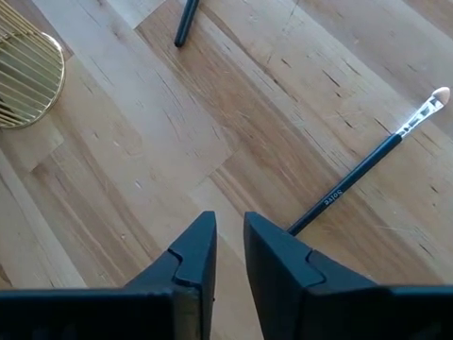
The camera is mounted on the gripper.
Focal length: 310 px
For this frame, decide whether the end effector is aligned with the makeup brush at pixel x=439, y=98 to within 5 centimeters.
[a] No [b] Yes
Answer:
a
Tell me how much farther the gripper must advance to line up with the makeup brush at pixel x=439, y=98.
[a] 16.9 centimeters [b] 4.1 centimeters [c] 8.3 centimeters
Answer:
c
